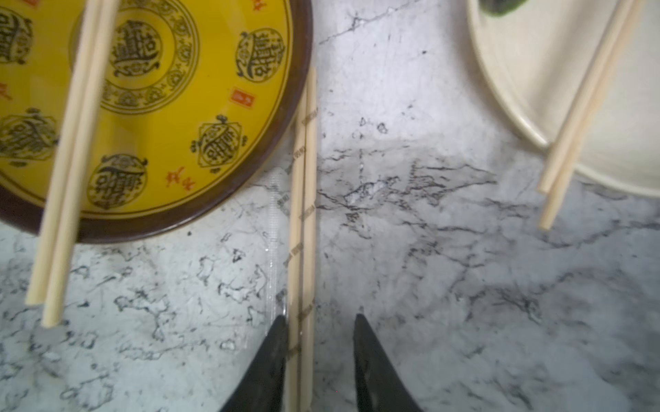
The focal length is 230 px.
distance from camera to the yellow plate @ 186,106: 10 centimetres
direct distance the spot at 232,353–the yellow plate @ 186,106: 10 centimetres
the spot at 262,62 range from camera: 10 centimetres
the spot at 92,168 distance from viewpoint: 10 centimetres
real distance the spot at 262,62 to the spot at 414,230: 10 centimetres
range the spot at 530,332 to the spot at 428,190: 7 centimetres
distance between the spot at 92,168 and the spot at 48,100: 4 centimetres
the spot at 414,230 depth estimate: 10 centimetres
